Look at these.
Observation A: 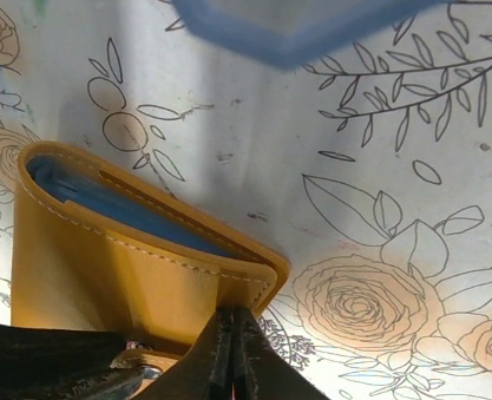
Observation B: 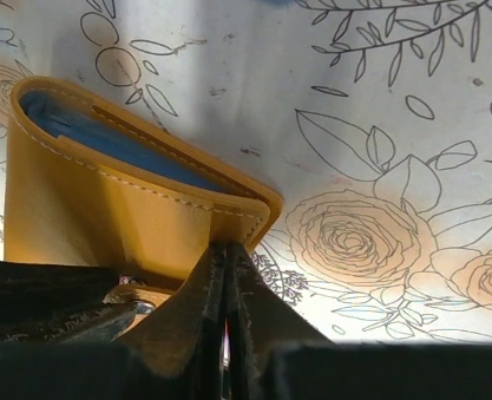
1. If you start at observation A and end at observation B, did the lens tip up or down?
down
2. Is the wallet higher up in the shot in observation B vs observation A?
yes
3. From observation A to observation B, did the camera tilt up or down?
down
